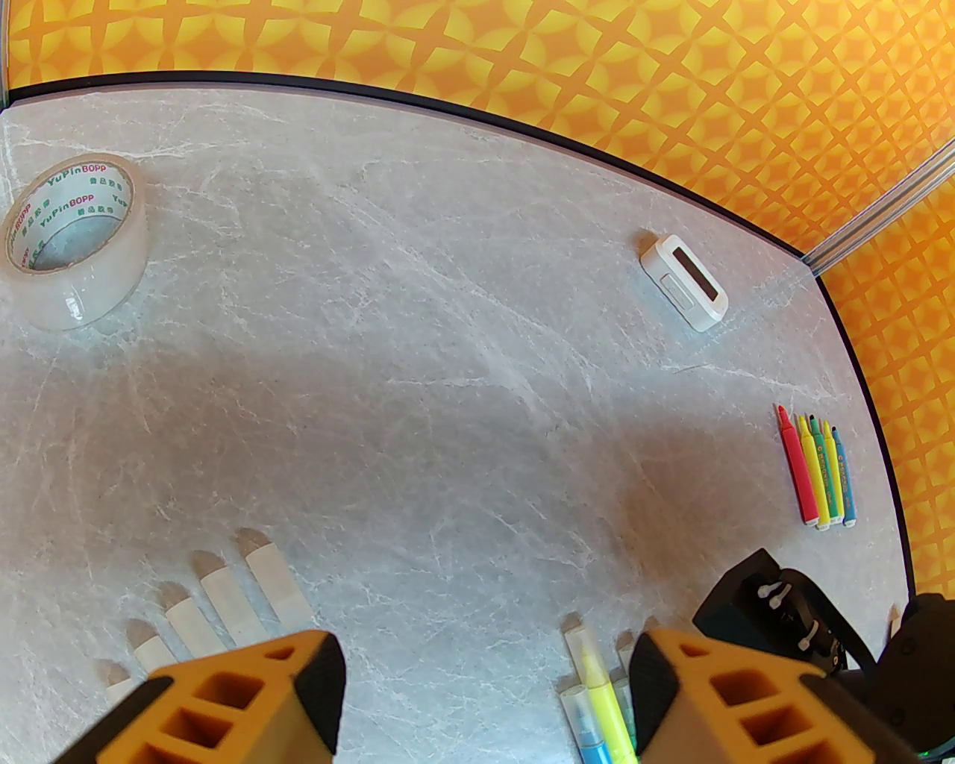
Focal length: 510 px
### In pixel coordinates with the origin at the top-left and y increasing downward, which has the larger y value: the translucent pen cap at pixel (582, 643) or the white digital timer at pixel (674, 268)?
the translucent pen cap

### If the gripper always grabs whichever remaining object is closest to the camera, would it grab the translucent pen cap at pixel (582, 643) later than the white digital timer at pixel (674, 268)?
no

